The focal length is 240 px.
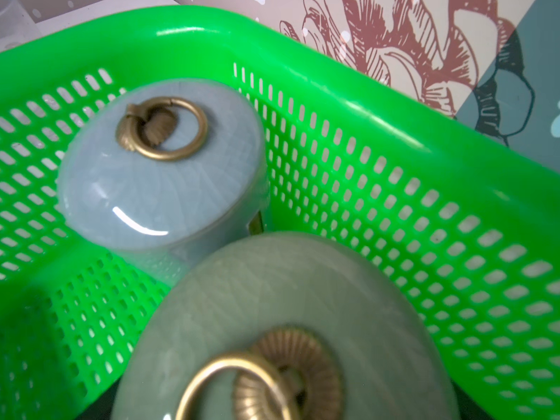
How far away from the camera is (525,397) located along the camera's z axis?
0.100 meters

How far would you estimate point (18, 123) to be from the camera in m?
0.117

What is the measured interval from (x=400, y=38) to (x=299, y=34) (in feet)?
0.373

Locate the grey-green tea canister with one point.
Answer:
[273, 291]

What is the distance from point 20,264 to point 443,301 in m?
0.229

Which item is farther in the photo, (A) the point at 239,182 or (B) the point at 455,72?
(B) the point at 455,72

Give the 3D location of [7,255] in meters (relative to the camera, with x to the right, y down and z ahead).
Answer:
(-0.153, 0.024, 0.135)

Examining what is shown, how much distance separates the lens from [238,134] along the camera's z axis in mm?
84

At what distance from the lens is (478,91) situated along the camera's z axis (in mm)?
179

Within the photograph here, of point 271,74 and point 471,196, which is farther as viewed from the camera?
point 271,74

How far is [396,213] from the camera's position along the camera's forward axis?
0.104 m

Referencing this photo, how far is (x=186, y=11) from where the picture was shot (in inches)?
5.10

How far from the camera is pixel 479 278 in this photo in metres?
0.092

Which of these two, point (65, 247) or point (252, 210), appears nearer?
point (252, 210)

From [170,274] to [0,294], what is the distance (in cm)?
12.9

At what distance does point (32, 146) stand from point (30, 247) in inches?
2.25

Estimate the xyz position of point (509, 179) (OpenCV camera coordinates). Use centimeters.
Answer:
(7.1, -0.9, 7.3)

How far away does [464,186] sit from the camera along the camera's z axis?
0.080 metres
